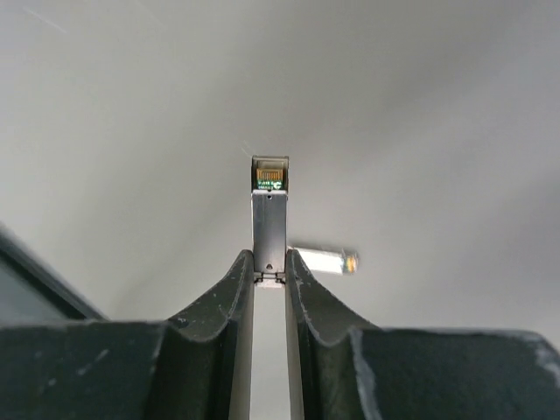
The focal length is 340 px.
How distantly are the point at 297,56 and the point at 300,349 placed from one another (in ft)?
0.643

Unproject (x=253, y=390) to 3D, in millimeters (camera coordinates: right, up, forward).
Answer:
(-28, -187, 357)

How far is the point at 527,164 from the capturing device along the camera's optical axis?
0.221 meters

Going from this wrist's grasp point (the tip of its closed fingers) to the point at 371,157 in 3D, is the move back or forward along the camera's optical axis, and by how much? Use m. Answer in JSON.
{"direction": "forward", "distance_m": 0.088}

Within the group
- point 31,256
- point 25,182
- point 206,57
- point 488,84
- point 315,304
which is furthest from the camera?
point 31,256

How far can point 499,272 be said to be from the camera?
10.03 inches

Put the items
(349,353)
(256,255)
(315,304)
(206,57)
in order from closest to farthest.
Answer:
(349,353)
(315,304)
(256,255)
(206,57)

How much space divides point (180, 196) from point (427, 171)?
0.186 metres

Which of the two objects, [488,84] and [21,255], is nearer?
[488,84]

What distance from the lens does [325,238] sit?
0.268m

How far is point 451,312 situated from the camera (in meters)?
0.276

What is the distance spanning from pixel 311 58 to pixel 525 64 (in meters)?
0.125

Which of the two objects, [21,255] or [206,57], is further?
[21,255]

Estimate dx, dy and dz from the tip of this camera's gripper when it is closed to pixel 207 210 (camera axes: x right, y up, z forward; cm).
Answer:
(-5.4, 2.2, 12.7)

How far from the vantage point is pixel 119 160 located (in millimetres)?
272

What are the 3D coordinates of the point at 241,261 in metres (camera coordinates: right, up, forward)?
(-0.015, -0.019, 0.135)

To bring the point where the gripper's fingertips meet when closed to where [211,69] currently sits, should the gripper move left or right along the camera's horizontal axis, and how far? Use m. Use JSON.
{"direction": "left", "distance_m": 0.043}

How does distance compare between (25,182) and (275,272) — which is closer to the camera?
(275,272)

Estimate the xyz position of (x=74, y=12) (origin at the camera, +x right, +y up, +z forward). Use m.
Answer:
(-0.140, 0.137, 0.231)

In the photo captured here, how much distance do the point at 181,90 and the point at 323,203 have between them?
13.0cm

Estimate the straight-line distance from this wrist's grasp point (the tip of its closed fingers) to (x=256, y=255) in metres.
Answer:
0.015

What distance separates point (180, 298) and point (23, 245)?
0.164m

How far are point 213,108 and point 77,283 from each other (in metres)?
0.232

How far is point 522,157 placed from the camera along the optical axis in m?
0.219

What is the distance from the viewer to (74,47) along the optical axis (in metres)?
0.241

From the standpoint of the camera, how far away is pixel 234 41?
22.1cm

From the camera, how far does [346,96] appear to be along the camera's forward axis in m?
0.223
